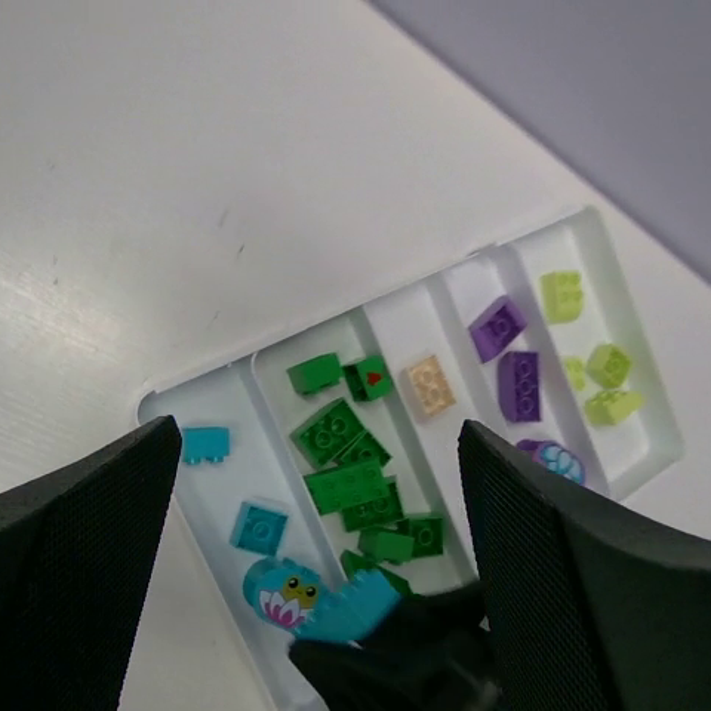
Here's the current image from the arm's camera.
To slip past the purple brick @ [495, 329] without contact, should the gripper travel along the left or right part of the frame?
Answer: left
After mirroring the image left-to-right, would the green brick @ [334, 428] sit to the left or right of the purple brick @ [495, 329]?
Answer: right
